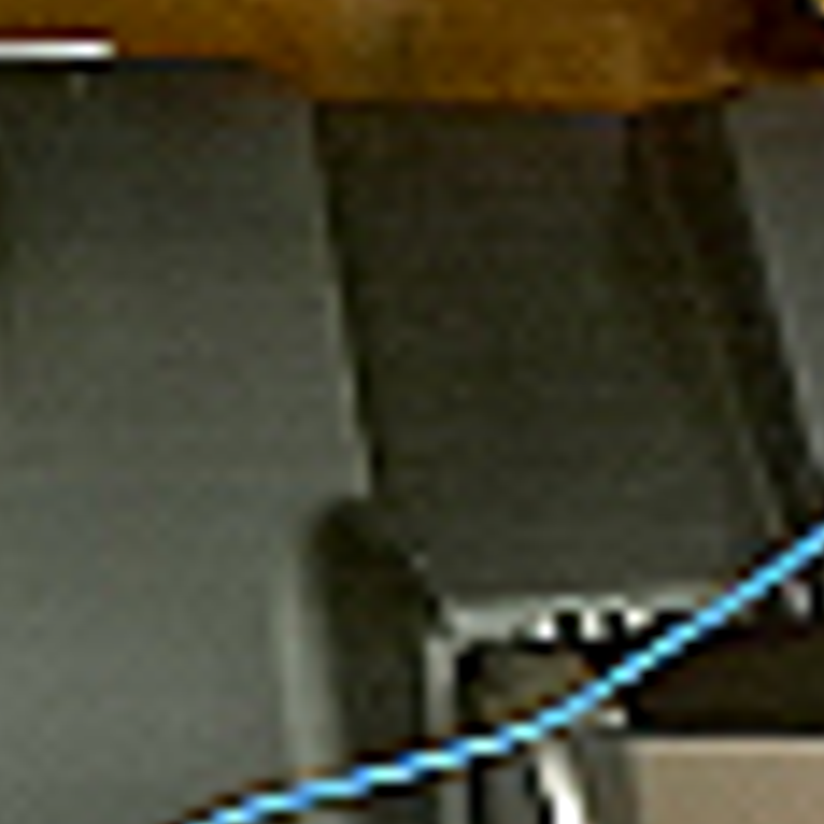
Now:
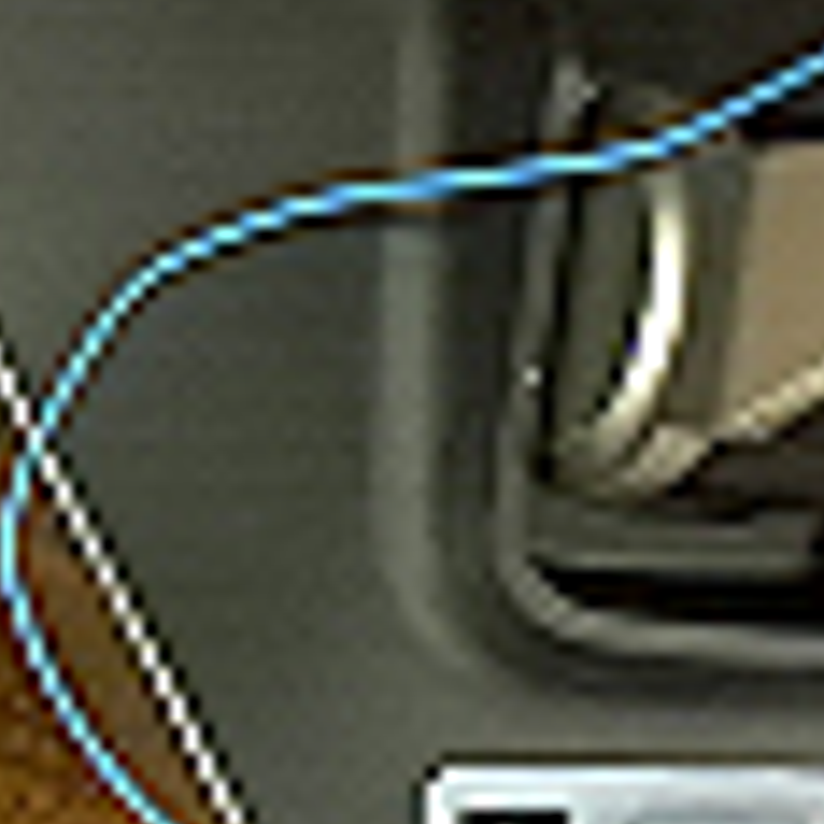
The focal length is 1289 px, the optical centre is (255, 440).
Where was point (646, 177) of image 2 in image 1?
[533, 756]
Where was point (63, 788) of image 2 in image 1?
out of view
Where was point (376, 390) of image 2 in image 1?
out of view
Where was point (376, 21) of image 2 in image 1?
[247, 610]
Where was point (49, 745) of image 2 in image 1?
out of view
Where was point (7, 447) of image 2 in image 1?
out of view
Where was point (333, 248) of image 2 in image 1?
out of view
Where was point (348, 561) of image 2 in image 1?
out of view
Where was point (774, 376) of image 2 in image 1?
out of view
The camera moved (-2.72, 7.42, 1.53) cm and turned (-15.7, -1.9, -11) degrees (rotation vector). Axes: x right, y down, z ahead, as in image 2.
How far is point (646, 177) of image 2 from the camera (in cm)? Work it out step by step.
Same point in image 1: (533, 756)
Lens distortion: small
Without the rotation = (533, 756) rotated by (15.7, 1.9, 11) degrees = (537, 449)
Disparity in y = 449 - 177 = 272 px
Pixels from centre = 449 - 440 = 9 px
Depth = (focal length * move down - pixels from centre * move ahead) / disparity = (1289 * 7.42 - 9 * 1.53) / 272 = (9564.38 - 13.77) / 272 = 9550.61 / 272 = 35.1 cm
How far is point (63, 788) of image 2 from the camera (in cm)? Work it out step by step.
Same point in image 1: out of view, so can't triangulate
Estimated depth: about 73.0 cm
